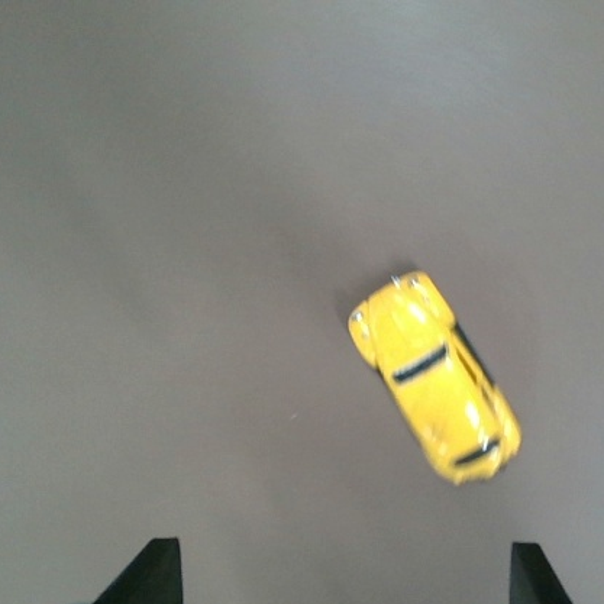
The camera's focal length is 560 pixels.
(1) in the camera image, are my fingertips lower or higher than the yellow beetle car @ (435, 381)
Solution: lower
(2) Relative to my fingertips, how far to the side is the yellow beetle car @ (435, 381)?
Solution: right by 33 mm
